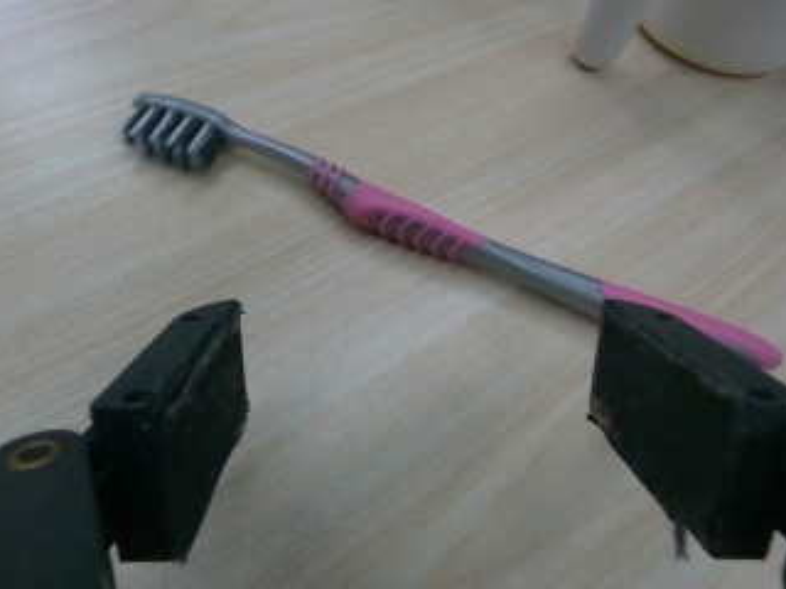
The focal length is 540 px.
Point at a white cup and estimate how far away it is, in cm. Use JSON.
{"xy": [738, 38], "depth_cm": 19.0}
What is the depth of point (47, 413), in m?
0.114
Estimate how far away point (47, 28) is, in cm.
17.4
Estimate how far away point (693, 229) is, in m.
0.162
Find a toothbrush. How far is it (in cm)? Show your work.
Position in the image: (180, 131)
Edge pixels: (133, 115), (780, 351)
Apparent size = sqrt((780 - 133)^2 + (351 - 115)^2) = 689 px
Actual size: about 18.8 cm
Depth = focal length * actual size / apparent size = 540 * 18.8 / 689 = 14.7 cm
